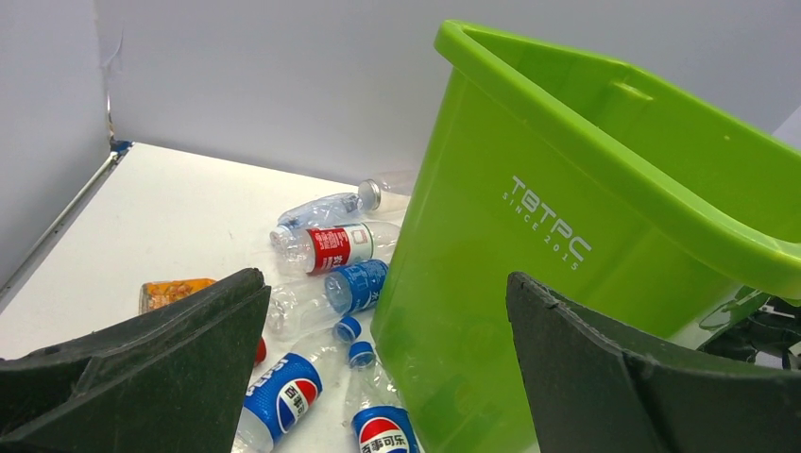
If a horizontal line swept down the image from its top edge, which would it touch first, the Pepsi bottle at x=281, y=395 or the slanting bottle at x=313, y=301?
the slanting bottle
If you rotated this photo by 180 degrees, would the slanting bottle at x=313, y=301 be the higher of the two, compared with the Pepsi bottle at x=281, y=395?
no
